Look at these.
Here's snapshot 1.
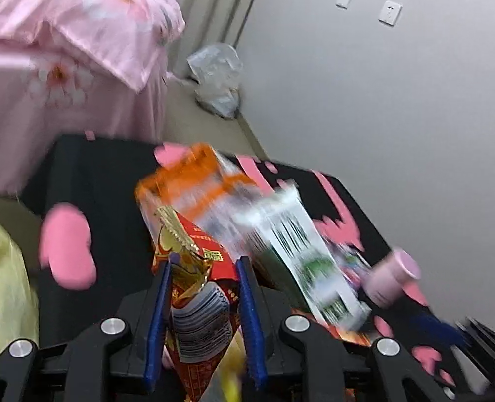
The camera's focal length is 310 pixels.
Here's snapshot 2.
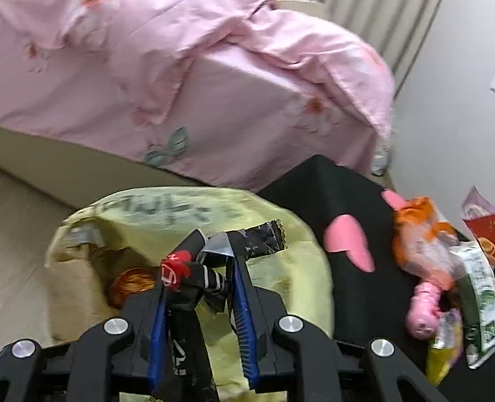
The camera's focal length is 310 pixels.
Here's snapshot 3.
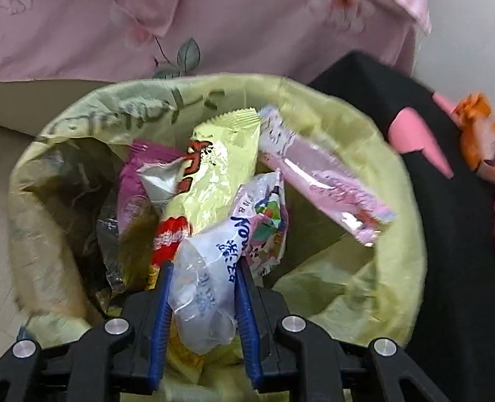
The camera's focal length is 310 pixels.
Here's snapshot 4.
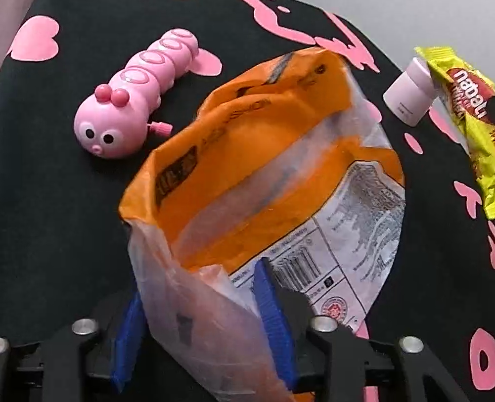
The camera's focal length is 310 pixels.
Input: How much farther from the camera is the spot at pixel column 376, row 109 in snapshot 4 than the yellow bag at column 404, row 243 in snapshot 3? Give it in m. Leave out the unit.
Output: 0.136
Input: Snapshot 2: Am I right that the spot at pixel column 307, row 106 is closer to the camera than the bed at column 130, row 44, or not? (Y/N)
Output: N
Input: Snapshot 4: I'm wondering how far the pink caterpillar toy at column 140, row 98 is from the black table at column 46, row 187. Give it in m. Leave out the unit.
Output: 0.067
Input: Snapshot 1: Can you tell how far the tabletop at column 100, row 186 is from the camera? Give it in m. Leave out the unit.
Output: 0.299
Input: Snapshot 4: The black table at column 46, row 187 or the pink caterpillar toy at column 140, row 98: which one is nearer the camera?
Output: black table
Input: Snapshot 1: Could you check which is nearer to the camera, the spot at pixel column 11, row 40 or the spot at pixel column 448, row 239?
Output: spot at pixel column 11, row 40
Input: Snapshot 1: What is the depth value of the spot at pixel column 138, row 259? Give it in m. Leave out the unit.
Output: 0.258
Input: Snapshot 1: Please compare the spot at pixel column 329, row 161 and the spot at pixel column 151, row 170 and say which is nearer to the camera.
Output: spot at pixel column 151, row 170
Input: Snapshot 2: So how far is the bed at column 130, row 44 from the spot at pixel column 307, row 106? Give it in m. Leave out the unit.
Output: 0.315
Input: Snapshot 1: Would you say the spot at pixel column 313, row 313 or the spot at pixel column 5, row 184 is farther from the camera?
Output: spot at pixel column 5, row 184
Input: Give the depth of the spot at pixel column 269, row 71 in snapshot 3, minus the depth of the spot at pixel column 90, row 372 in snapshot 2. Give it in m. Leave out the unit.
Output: 0.422
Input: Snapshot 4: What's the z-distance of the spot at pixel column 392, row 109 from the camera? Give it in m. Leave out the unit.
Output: 0.310
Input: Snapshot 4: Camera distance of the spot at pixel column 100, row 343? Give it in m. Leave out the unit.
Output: 0.068
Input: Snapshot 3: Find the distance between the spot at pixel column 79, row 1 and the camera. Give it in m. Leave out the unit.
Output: 0.392
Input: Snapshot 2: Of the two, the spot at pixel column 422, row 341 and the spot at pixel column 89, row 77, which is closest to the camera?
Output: spot at pixel column 422, row 341
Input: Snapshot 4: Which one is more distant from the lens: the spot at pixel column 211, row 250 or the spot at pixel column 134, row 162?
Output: spot at pixel column 134, row 162
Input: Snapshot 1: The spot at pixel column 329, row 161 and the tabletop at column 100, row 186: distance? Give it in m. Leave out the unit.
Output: 1.014
